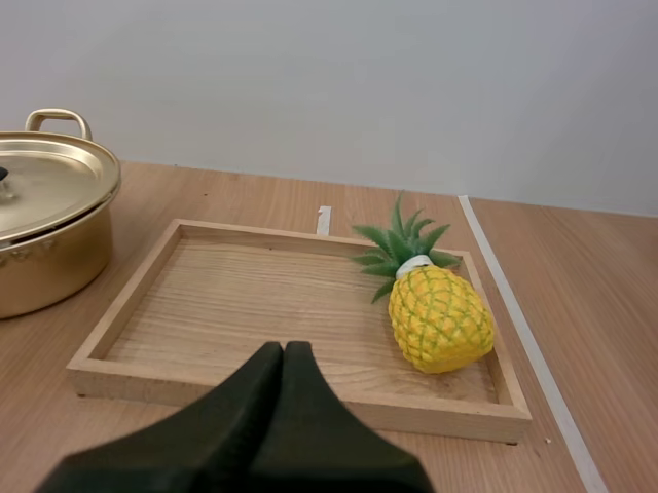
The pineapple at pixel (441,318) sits twenty-three centimetres from the camera.
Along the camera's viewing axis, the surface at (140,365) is twenty-four centimetres out.
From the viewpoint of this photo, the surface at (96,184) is twenty-nine centimetres away.
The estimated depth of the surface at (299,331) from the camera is twenty-eight centimetres.
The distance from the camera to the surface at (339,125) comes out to forty-four centimetres.
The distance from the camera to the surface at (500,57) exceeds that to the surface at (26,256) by fifteen centimetres.
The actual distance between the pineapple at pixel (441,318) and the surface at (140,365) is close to eighteen centimetres.
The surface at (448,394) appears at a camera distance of twenty-five centimetres.
